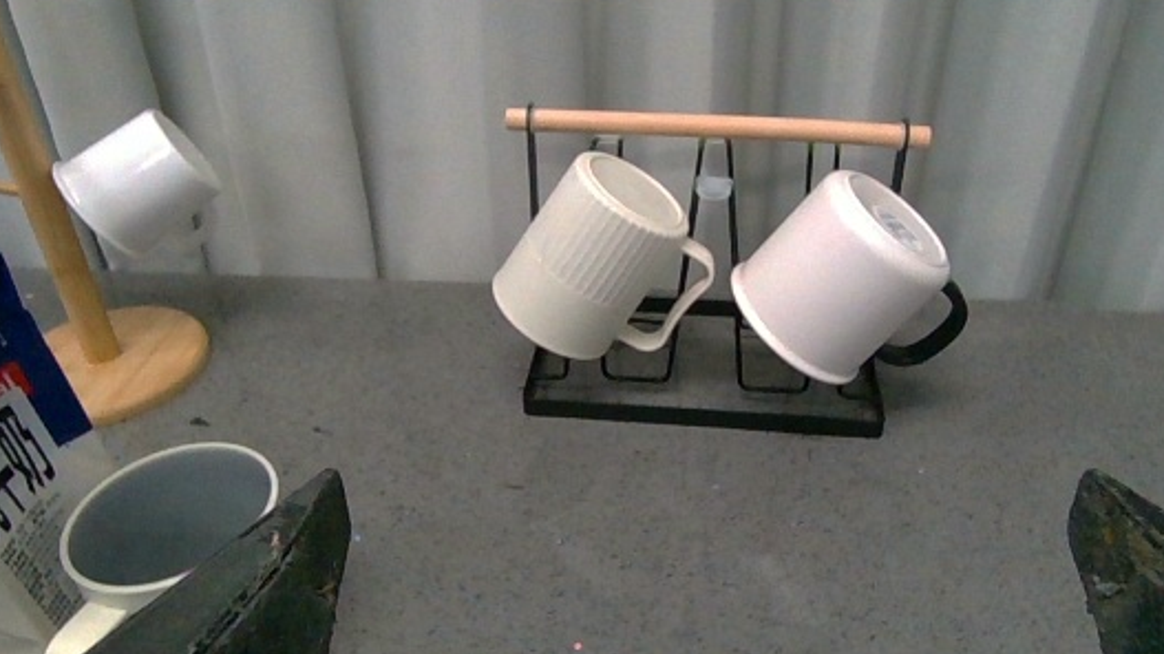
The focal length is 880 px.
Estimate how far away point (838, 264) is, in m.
0.46
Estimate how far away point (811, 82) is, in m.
0.64
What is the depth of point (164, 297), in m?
0.69
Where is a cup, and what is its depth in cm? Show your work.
Position in the image: (606, 239)
Edges: (548, 347), (666, 190)
Size in the image = √((666 - 548)² + (347 - 190)²) = 196 px
Real size ≈ 11.4 cm
Depth = focal length × real size / size in the image = 880 × 11.4 / 196 = 51.2 cm
